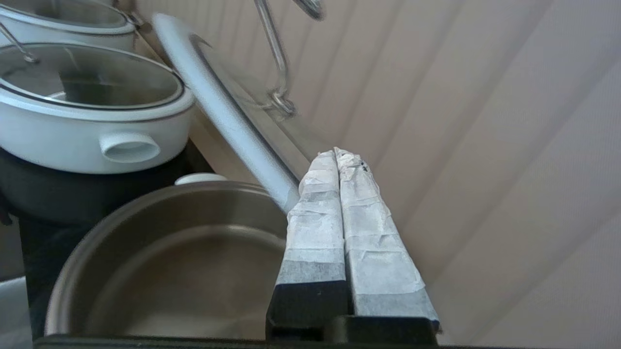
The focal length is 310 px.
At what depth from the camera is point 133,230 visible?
353mm

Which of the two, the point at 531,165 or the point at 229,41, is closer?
the point at 531,165

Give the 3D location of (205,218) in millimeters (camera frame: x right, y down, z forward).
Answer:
(-145, 56, 425)

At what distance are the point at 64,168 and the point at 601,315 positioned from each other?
717 millimetres

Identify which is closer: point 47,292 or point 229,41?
point 47,292

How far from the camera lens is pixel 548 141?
11.82 inches

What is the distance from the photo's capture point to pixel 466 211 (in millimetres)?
362

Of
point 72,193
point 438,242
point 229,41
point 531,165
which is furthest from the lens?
point 229,41

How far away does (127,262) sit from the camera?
1.153 feet

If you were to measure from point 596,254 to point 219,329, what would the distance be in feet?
1.316

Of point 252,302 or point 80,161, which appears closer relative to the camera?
point 252,302

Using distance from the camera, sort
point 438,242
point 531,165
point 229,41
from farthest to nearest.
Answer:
1. point 229,41
2. point 438,242
3. point 531,165

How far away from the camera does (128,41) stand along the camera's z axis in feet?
2.895

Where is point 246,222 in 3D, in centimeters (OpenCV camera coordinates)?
(-9.3, 6.4, 45.0)

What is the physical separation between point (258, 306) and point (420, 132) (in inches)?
12.10

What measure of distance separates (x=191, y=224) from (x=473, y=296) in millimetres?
364

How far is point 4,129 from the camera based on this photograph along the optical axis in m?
0.464

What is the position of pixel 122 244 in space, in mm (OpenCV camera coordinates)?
(-207, 73, 339)

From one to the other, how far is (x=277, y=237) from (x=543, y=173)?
33.7 cm

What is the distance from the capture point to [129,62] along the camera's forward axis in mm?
692

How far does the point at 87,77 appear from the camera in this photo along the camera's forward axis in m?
0.644

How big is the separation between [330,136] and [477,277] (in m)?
0.289

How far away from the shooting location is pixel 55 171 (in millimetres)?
505
